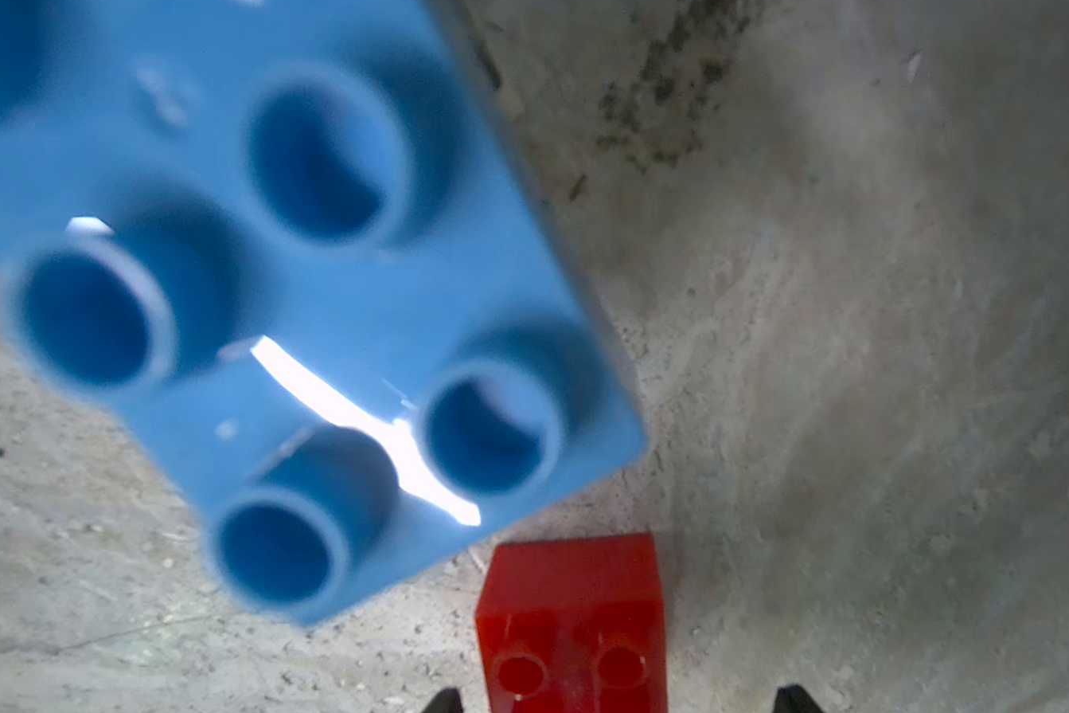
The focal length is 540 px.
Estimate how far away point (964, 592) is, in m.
0.11
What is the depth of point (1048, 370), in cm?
9.7
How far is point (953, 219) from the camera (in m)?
0.09
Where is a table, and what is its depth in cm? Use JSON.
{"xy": [907, 432], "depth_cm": 10.0}
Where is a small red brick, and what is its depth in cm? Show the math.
Pixel: (576, 649)
Edge pixels: (481, 663), (665, 648)
Size in the image = sqrt((665 - 481)^2 + (663 - 648)^2) = 185 px
Physical size: about 3.0 cm
Depth = focal length * physical size / size in the image = 540 * 3.0 / 185 = 8.8 cm
